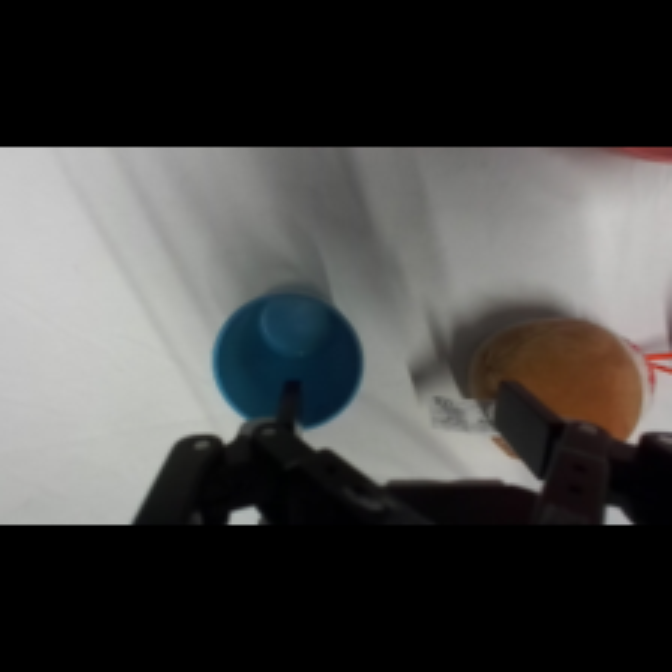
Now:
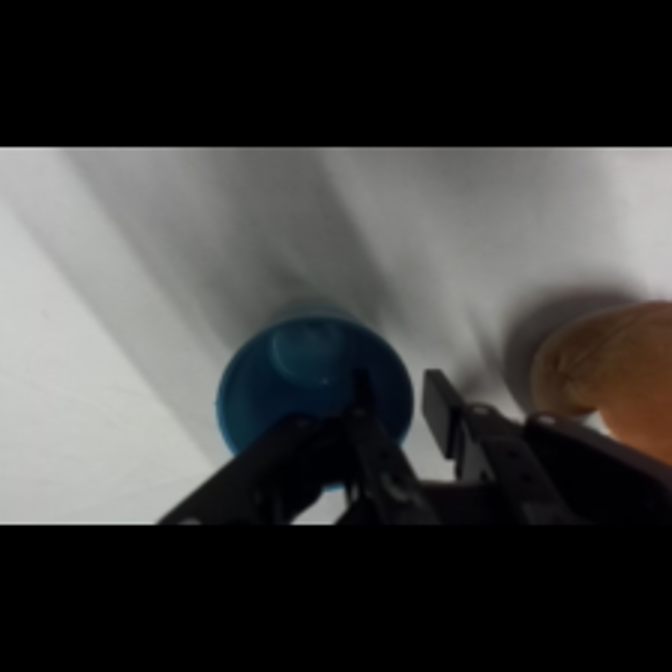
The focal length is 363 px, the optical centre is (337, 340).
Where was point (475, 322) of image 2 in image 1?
[431, 317]
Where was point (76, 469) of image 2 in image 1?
[82, 402]
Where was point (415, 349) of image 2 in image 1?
[377, 333]
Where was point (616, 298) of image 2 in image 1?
[547, 311]
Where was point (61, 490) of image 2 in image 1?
[67, 419]
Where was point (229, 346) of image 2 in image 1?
[224, 312]
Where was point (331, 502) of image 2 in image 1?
hidden
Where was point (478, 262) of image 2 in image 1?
[438, 268]
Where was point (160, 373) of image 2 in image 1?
[163, 329]
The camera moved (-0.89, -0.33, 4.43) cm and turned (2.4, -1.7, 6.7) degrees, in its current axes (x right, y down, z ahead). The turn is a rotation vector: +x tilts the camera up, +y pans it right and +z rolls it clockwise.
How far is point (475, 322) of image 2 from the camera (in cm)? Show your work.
Match in image 1: (431, 317)
Lens distortion: small
Without the rotation = (431, 317) rotated by (-2.4, 1.7, -6.7) degrees = (440, 321)
Parallax in x = 440 − 475 = -35 px
Pixels from centre = 440 − 337 = 103 px
Depth = (focal length × move right − pixels from centre × move ahead) ÷ parallax = (363 × (-0.89) − 103 × 4.43) ÷ (-35) = (-323.07 − 456.29) ÷ (-35) = -779.36 ÷ (-35) = 22.3 cm
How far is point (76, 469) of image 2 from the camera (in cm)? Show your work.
Match in image 1: (82, 402)
Lens distortion: small
Without the rotation = (82, 402) rotated by (-2.4, 1.7, -6.7) degrees = (105, 445)
Parallax in x = 105 − 76 = 29 px
Pixels from centre = 105 − 337 = -232 px
Depth = (focal length × move right − pixels from centre × move ahead) ÷ parallax = (363 × (-0.89) − (-232) × 4.43) ÷ 29 = (-323.07 − (-1027.76)) ÷ 29 = 704.69 ÷ 29 = 24.3 cm
